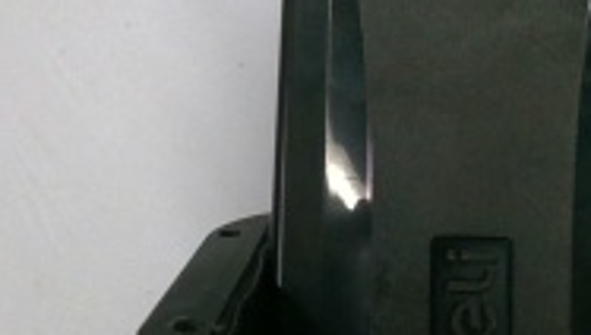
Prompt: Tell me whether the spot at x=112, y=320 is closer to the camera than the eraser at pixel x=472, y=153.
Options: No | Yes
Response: No

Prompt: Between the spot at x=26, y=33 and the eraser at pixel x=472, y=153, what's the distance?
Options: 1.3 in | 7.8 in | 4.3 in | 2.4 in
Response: 4.3 in

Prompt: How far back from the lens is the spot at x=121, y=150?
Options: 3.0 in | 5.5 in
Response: 5.5 in

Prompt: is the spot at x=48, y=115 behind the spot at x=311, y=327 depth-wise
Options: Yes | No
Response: Yes

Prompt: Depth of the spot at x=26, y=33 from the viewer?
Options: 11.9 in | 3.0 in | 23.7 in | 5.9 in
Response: 5.9 in

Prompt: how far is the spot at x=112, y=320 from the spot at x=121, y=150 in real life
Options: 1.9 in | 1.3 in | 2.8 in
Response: 1.3 in

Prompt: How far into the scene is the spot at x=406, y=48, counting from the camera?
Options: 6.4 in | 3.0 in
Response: 3.0 in

